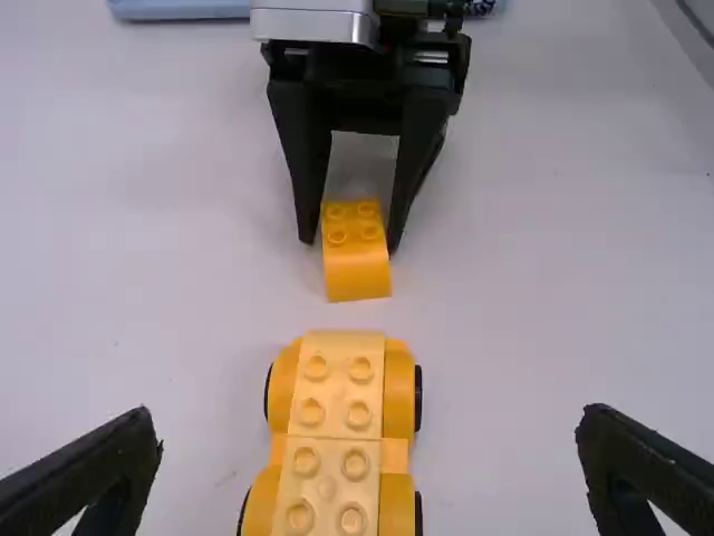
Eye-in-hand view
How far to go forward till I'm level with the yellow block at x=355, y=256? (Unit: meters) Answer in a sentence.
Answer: The fingertips would draw level with the yellow block at x=355, y=256 after a forward move of 0.124 meters.
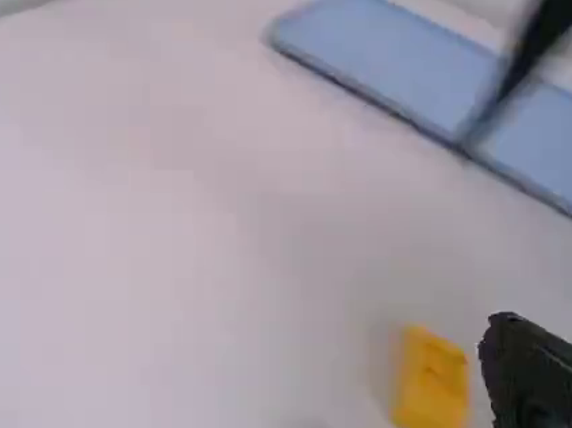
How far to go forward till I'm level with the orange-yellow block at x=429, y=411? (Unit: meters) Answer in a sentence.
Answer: The fingertips would draw level with the orange-yellow block at x=429, y=411 after a forward move of 0.112 meters.
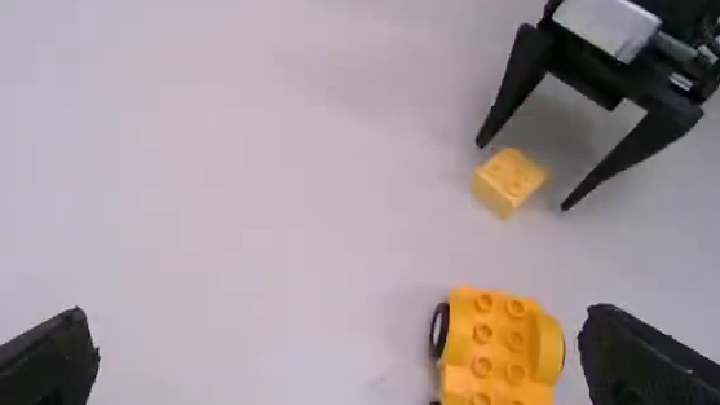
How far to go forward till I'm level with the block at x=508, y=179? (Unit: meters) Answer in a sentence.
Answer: The fingertips would draw level with the block at x=508, y=179 after a forward move of 0.201 meters.
